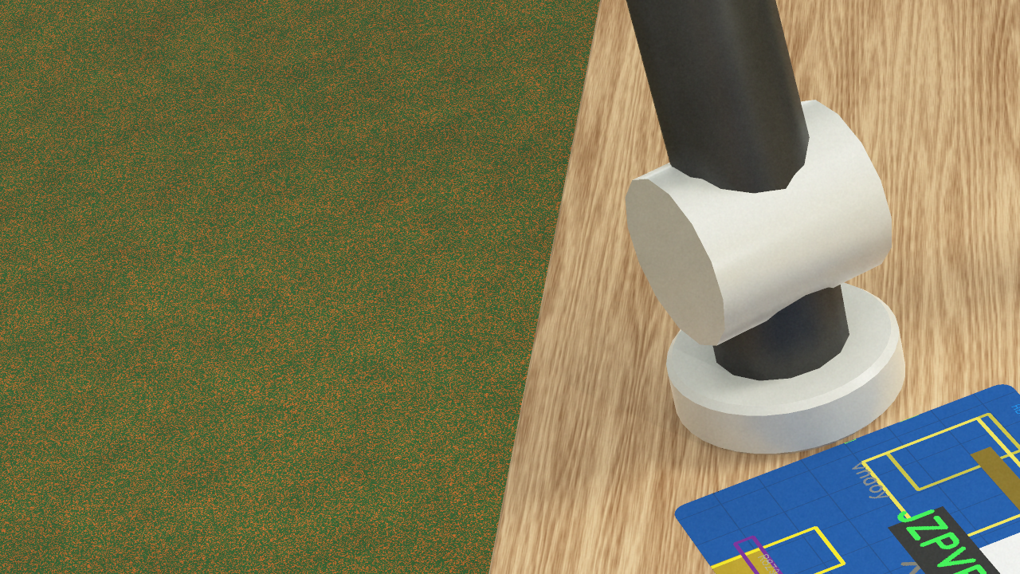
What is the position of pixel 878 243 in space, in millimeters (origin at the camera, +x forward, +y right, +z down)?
(1835, 209, -25)

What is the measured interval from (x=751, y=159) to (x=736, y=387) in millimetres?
147

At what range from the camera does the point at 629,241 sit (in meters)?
2.087

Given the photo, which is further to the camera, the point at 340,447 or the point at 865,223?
the point at 340,447

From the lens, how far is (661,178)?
1.813m

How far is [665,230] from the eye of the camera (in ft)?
5.985

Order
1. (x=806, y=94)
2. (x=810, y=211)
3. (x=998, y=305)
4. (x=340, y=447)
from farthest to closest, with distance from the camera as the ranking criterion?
(x=340, y=447) → (x=806, y=94) → (x=998, y=305) → (x=810, y=211)

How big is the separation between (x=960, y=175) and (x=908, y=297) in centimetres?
13.8

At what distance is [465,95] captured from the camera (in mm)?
3629

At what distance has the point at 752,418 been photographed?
184.5 centimetres

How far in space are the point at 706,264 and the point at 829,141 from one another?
103 millimetres

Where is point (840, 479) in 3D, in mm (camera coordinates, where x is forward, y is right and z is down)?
(1828, 186, 109)

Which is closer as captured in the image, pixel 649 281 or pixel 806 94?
pixel 649 281

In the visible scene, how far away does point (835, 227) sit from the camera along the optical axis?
1813mm

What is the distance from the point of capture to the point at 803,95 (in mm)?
2199

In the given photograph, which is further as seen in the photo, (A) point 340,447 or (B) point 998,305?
(A) point 340,447

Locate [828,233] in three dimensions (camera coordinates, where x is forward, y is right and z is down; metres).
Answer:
(1.812, 0.178, -0.030)

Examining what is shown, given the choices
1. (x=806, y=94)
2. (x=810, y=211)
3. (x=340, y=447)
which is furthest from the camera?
(x=340, y=447)

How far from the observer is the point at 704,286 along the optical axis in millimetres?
1809

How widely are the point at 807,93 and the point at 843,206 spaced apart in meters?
0.397

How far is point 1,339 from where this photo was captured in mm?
3392

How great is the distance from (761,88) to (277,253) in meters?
1.690

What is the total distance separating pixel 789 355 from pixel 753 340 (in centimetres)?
2.2
